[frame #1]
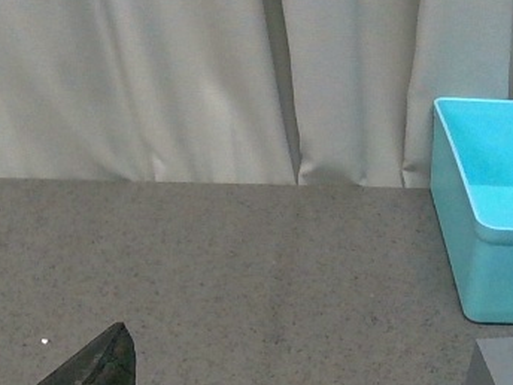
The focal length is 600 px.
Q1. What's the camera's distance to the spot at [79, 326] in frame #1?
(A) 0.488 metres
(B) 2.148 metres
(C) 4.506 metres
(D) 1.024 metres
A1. (A) 0.488 metres

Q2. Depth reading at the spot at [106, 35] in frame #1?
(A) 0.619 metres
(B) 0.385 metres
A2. (A) 0.619 metres

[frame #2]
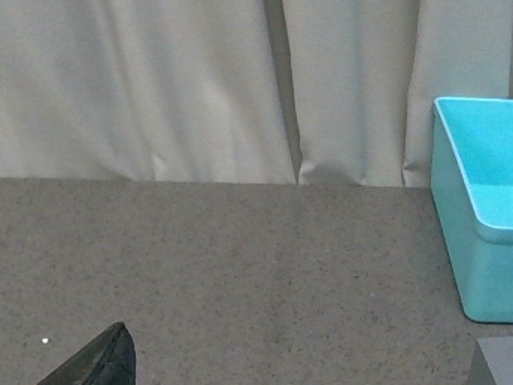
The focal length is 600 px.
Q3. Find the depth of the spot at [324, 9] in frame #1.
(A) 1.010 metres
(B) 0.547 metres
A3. (B) 0.547 metres

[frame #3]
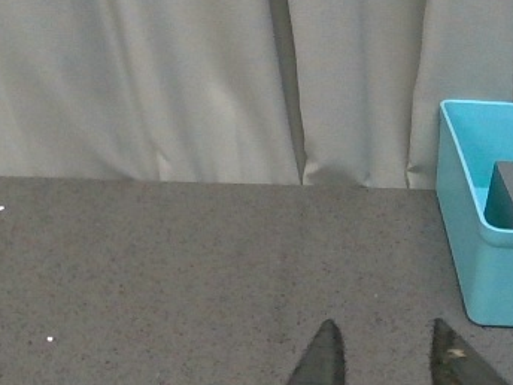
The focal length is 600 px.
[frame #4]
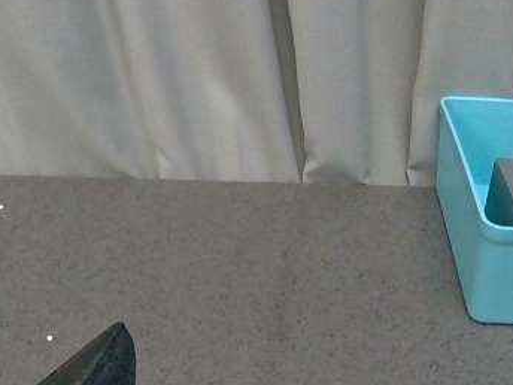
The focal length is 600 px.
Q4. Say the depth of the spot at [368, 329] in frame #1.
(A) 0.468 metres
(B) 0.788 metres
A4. (A) 0.468 metres

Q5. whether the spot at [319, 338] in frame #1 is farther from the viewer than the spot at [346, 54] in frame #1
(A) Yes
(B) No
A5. (B) No

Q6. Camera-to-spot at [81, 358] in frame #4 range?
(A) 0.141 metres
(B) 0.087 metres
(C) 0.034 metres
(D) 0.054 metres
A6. (B) 0.087 metres

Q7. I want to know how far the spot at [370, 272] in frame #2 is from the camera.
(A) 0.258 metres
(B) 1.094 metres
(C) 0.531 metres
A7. (C) 0.531 metres

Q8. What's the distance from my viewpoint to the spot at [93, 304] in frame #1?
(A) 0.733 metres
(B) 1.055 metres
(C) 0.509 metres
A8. (C) 0.509 metres

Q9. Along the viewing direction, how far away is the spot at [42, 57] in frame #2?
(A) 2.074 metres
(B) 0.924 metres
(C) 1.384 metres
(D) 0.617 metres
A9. (D) 0.617 metres

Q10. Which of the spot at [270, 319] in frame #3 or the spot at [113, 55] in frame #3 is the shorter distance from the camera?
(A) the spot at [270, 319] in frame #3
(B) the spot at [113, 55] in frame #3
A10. (A) the spot at [270, 319] in frame #3

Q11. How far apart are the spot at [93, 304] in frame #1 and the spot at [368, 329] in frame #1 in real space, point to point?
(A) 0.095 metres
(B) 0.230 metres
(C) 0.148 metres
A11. (B) 0.230 metres

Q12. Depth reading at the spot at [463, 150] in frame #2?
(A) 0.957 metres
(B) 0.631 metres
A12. (B) 0.631 metres

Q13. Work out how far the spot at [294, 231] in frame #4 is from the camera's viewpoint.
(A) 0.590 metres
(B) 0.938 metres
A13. (A) 0.590 metres

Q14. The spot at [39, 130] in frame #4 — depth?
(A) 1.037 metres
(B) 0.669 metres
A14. (B) 0.669 metres

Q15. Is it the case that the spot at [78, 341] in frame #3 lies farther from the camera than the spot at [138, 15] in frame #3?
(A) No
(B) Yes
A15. (A) No

